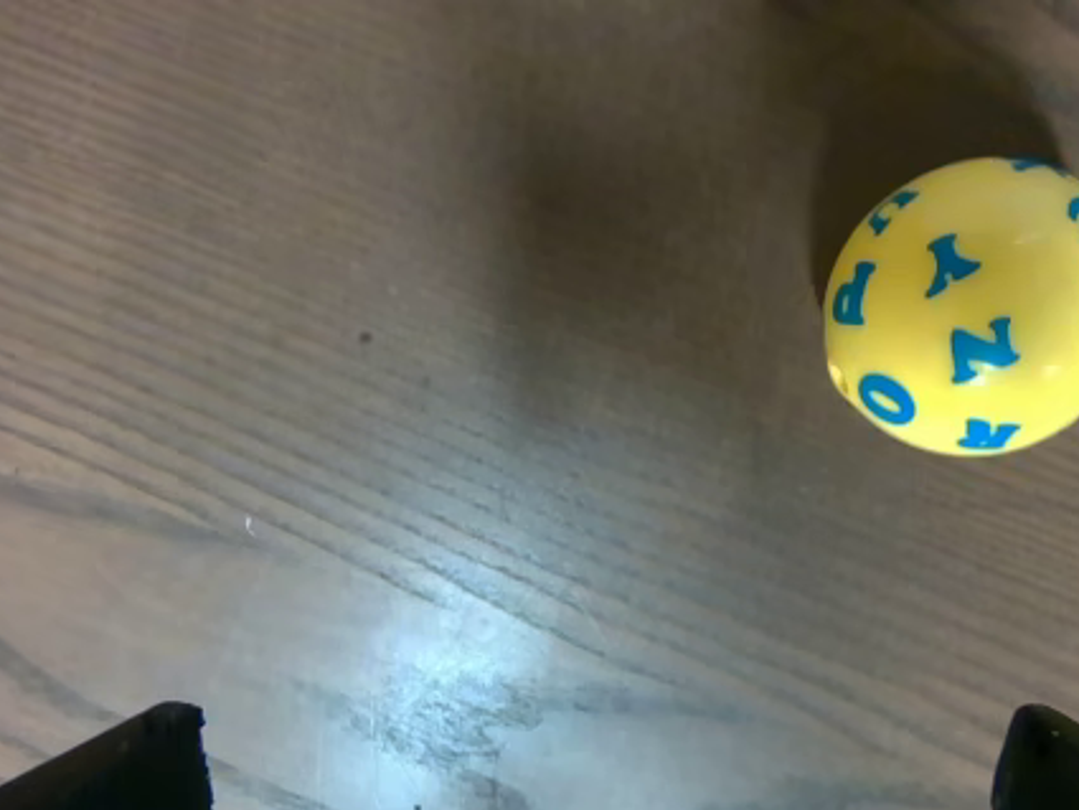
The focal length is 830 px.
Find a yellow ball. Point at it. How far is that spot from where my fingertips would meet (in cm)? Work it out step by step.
Where the fingertips would meet: pixel (581, 751), depth ≈ 9.5 cm
Yellow ball: pixel (981, 308), depth ≈ 16.1 cm
Forward = object depth - fingertip depth = 16.1 - 9.5 = 6.6 cm
Right of the fingertips ≈ 7.8 cm
Down from the fingertips ≈ -6.3 cm
Distance = sqrt(forward^2 + right^2 + down^2) = sqrt(6.6^2 + 7.8^2 + (-6.3)^2) = 12.0 cm
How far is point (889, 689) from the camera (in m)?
0.234
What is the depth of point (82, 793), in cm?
7.4
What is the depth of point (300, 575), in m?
0.234
